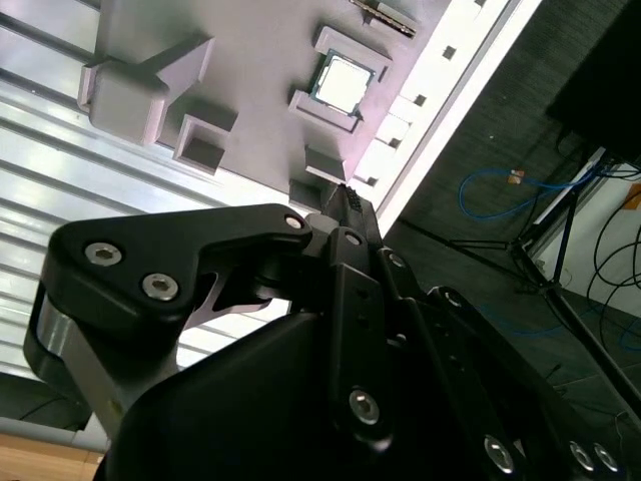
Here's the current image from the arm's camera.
Query: How far is the grey tray at (261, 100) from me, looking through this camera, in mm?
Result: 312 mm
Query: Give an estimate of the distance between the surface at (120, 18) and the grey tray at (261, 100). In mm, please.
Result: 112 mm
Query: Is distance camera to the surface at (120, 18) smaller than 600 mm? (Y/N)
Result: Y
Query: Between the surface at (332, 400) and the surface at (272, 416), what's the distance, in mm?
Result: 10 mm
Query: The surface at (172, 171) is less than 500 mm from camera, true? (Y/N)
Result: Y
Query: Where along the depth axis is the surface at (332, 400), counting from the camera, in mm?
Result: 66 mm
Query: What's the as-the-crow-flies distance from the surface at (632, 327) to the surface at (371, 77), in mm?
Result: 1868 mm
Query: distance from the surface at (82, 127) to the surface at (172, 171), in mm?
Result: 78 mm
